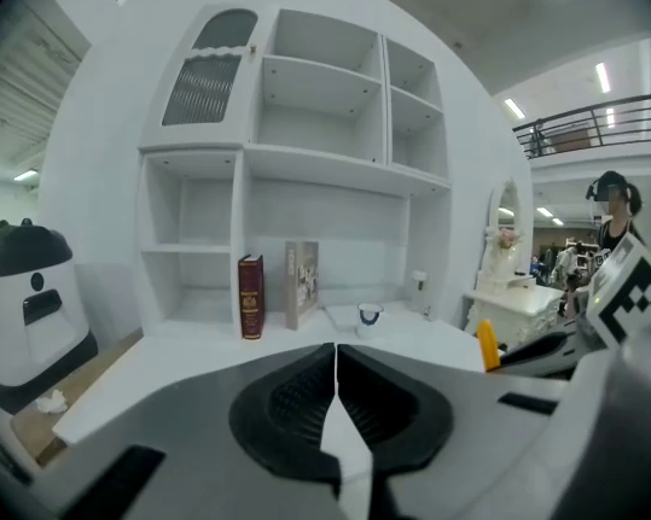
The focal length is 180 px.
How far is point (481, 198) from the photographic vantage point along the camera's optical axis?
37.58 inches

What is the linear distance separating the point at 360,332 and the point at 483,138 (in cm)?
158.9

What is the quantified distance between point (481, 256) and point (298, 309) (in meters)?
1.261

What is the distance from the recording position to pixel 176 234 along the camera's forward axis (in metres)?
0.563

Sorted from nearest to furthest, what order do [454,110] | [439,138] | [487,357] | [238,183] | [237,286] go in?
[487,357]
[238,183]
[237,286]
[439,138]
[454,110]

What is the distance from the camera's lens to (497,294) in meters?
0.897

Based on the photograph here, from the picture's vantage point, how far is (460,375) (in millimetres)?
60

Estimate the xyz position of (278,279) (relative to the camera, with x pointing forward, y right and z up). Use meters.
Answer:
(0.708, -0.186, -0.077)

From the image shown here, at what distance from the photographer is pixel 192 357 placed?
0.361m

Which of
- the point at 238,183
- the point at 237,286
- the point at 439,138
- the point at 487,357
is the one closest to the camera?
the point at 487,357

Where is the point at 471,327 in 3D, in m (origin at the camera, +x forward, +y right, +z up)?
(0.951, 0.941, -0.450)

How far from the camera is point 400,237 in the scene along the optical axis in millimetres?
821

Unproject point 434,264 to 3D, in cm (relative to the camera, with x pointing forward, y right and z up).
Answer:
(66.5, 43.6, -2.2)

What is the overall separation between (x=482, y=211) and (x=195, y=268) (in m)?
1.637

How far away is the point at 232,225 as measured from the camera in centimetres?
42.1

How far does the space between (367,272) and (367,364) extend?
73.9 centimetres

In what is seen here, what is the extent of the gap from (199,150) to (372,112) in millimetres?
562

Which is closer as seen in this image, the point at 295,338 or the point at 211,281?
the point at 295,338

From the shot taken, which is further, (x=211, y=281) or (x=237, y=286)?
(x=211, y=281)

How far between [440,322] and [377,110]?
803mm

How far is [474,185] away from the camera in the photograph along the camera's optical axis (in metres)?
0.919

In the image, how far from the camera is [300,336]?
0.528 m
